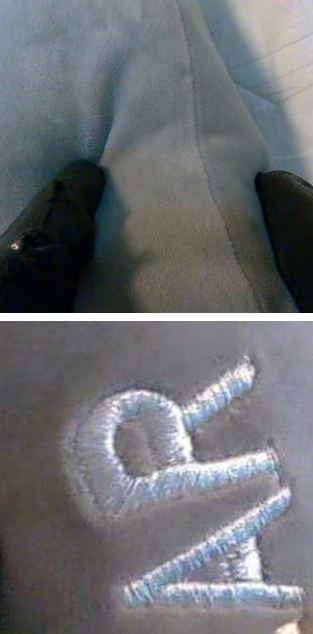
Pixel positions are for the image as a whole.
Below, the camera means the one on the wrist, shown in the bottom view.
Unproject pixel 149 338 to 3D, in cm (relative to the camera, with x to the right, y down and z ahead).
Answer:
(-0.1, -1.7, 7.6)

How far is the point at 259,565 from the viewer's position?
0.257 ft

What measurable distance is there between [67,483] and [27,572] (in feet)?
0.048

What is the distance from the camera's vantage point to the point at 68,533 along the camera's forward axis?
7.8 cm

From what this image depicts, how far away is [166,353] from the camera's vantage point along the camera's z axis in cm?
7.7

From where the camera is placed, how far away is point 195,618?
0.251ft

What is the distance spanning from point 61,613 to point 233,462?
3.0 cm

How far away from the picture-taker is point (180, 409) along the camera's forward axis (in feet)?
0.251

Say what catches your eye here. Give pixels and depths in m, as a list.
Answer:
- fabric [186, 389]: 0.077 m

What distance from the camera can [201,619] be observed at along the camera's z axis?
0.077 meters

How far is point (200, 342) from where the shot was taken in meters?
0.077

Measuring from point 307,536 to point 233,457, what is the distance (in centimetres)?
1.5

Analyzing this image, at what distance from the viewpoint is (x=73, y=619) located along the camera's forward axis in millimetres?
79

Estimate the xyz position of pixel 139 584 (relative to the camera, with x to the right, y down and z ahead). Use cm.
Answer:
(-0.2, 1.3, 7.6)
